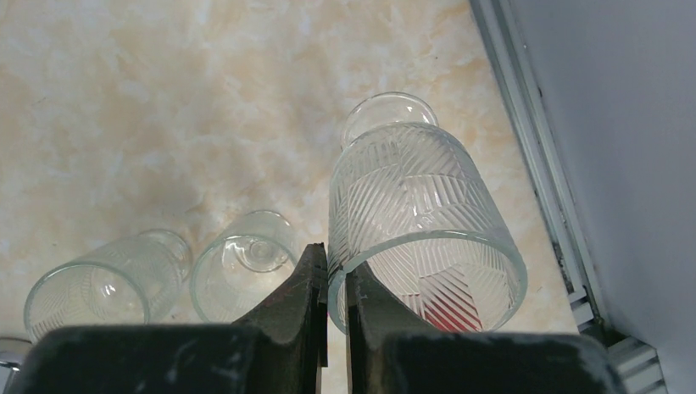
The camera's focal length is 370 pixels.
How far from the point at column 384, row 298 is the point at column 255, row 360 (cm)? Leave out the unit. 6.0
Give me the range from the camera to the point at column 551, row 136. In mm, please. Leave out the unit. 390
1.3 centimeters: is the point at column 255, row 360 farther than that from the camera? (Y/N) Y.
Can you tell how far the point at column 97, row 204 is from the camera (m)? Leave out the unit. 0.308
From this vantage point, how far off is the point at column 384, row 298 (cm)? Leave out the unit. 8.9
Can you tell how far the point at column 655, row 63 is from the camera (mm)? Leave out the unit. 270
